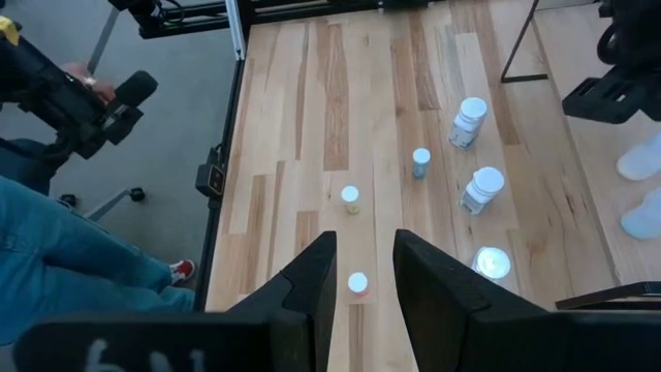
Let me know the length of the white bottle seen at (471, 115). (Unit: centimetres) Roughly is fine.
I'd guess 9 centimetres.
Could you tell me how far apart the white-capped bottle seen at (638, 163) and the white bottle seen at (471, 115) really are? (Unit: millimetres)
Approximately 213 millimetres.
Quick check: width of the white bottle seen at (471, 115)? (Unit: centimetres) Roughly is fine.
Probably around 4 centimetres.
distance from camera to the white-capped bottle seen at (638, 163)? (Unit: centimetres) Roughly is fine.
Roughly 35 centimetres from the viewpoint.
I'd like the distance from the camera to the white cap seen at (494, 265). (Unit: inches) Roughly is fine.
Depth: 16 inches.
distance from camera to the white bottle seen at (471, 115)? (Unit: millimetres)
Estimated at 511 millimetres.
